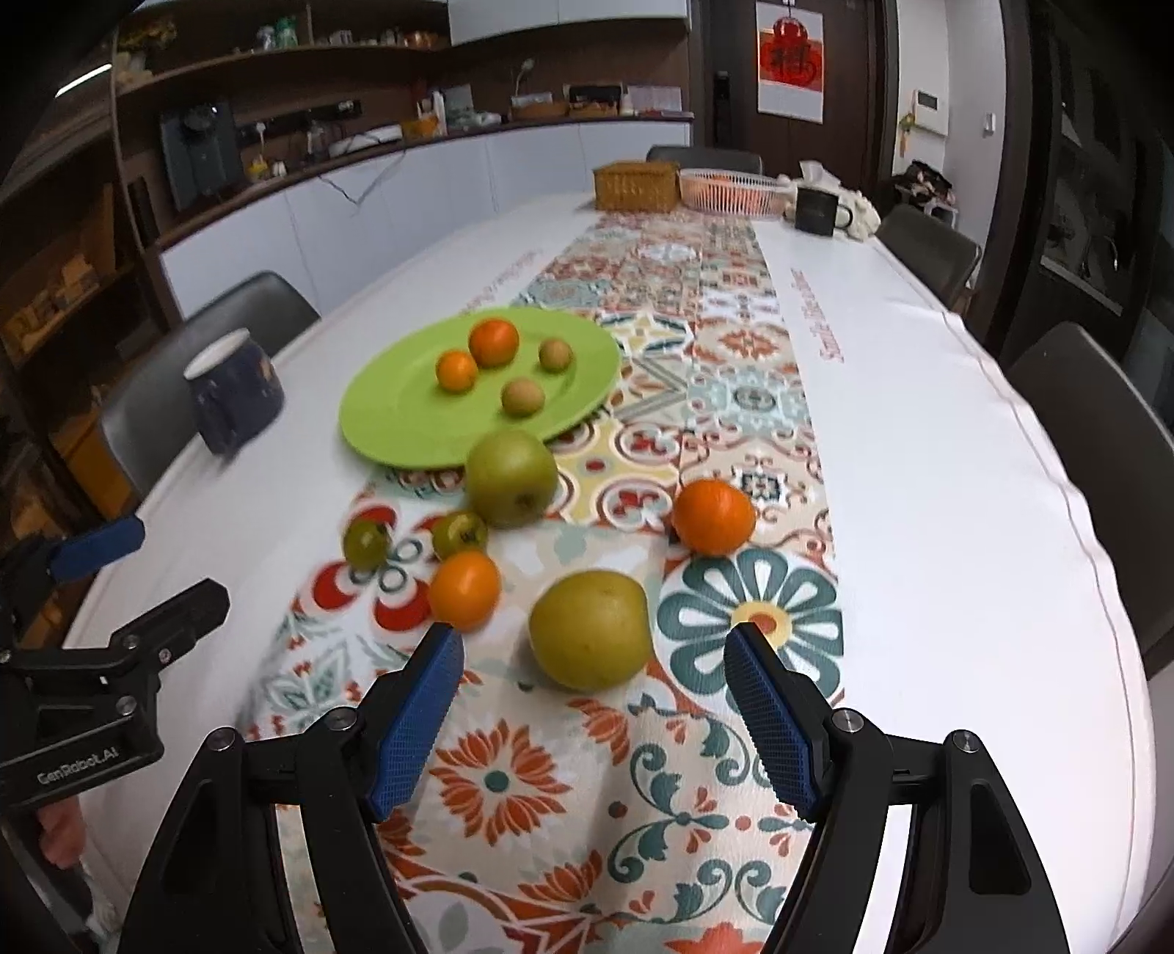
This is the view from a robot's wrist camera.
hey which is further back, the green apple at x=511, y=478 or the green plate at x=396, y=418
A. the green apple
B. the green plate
B
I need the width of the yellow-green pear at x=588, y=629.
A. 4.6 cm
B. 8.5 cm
A
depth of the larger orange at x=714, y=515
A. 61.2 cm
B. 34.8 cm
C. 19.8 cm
C
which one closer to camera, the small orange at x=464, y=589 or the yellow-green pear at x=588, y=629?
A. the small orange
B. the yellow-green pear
B
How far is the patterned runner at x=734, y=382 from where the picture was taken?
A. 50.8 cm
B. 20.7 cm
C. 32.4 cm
C
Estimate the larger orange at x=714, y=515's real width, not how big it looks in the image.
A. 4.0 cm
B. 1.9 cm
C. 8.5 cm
A
